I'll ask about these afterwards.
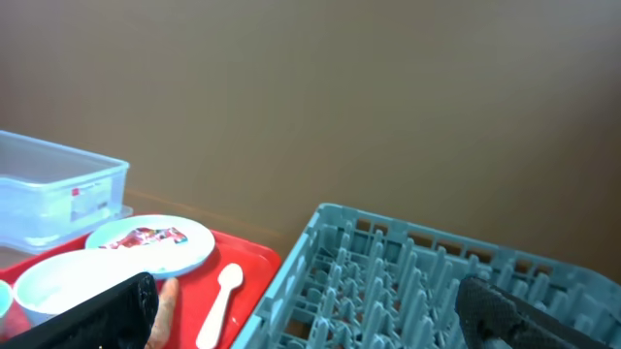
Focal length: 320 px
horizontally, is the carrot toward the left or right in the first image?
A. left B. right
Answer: A
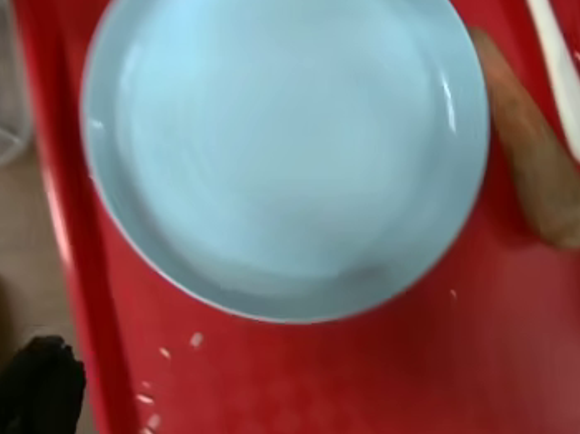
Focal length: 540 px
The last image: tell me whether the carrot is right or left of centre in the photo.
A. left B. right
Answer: B
